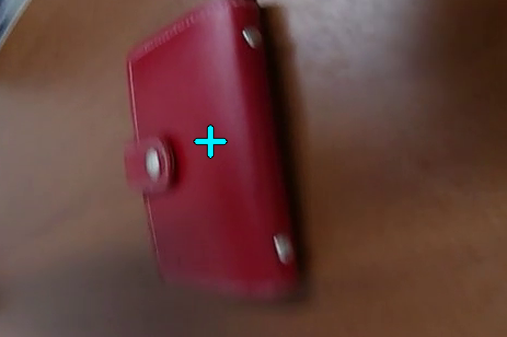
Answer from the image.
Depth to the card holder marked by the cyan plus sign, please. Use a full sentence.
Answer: The distance between the lens and the card holder marked by the cyan plus sign is 16.3 centimeters.
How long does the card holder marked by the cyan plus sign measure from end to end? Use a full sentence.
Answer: The longest side of the card holder marked by the cyan plus sign is approximately 10.6 centimeters.
